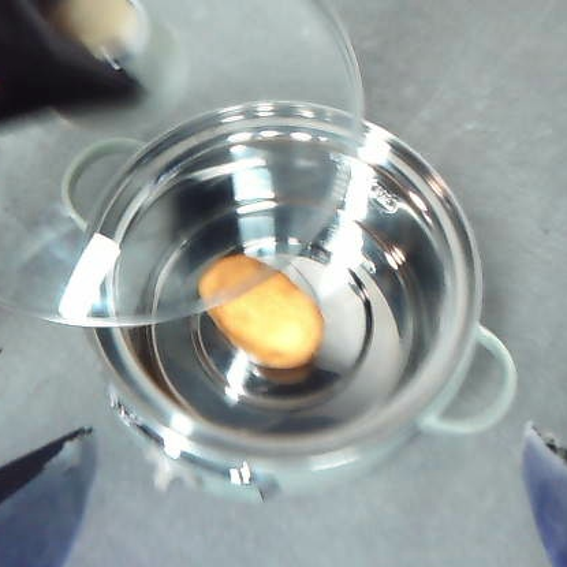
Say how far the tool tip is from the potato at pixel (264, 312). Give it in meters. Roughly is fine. The gap is 0.26 meters.
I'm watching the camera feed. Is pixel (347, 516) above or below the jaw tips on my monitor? In the image, pixel (347, 516) is below the jaw tips.
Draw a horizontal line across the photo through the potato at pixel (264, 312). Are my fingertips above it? No.
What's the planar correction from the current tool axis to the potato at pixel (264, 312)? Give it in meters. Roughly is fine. Go 0.04 meters left and 0.06 meters down.
